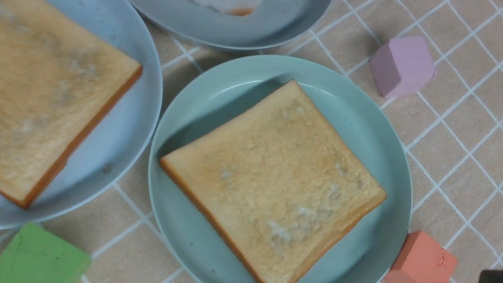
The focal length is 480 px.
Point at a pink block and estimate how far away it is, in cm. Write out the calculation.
Location: (403, 66)
Endpoints: (373, 77), (431, 55)
Span in the image = √((431 - 373)² + (77 - 55)²) = 62 px
Physical span ≈ 5.0 cm
Distance = focal length · physical span / span in the image = 480 · 5.0 / 62 = 38.7 cm
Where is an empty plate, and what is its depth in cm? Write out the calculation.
Location: (373, 127)
Endpoints: (148, 186), (411, 186)
Span in the image = 411 - 148 = 263 px
Physical span ≈ 18.9 cm
Distance = focal length · physical span / span in the image = 480 · 18.9 / 263 = 34.5 cm
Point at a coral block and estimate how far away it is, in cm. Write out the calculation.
Location: (423, 265)
Endpoints: (398, 255), (448, 282)
Span in the image = √((448 - 398)² + (282 - 255)²) = 57 px
Physical span ≈ 4.1 cm
Distance = focal length · physical span / span in the image = 480 · 4.1 / 57 = 34.5 cm
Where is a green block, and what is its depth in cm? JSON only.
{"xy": [35, 265], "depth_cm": 25.3}
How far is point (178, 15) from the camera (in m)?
0.365
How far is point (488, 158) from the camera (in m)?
0.437
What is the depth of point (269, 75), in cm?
36.1
